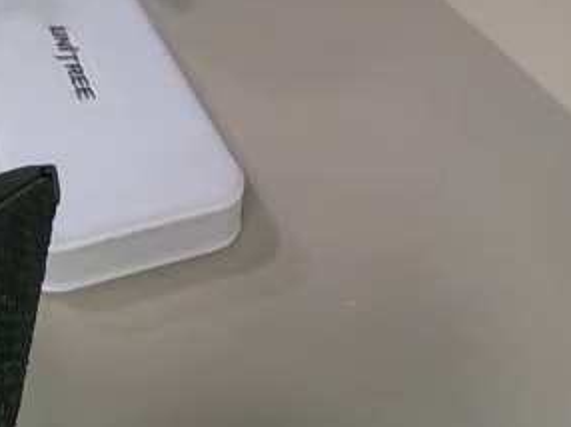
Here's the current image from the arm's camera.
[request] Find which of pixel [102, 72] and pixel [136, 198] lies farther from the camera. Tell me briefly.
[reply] Given pixel [102, 72] and pixel [136, 198], the farther one from the lens is pixel [102, 72].
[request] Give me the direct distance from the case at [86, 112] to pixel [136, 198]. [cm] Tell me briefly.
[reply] Straight-line distance, the case at [86, 112] to pixel [136, 198]: 5.0 cm.
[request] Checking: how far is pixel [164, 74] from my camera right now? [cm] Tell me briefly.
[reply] Seen from the camera, pixel [164, 74] lies at a depth of 30.7 cm.
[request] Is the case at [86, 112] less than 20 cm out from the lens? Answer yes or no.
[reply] No
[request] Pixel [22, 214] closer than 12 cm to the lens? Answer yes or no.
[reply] Yes
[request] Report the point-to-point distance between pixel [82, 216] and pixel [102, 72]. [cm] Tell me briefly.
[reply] Pixel [82, 216] and pixel [102, 72] are 8.0 cm apart.
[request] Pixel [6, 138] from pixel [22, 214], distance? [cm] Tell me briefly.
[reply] A string stretched from pixel [6, 138] to pixel [22, 214] would measure 19.5 cm.
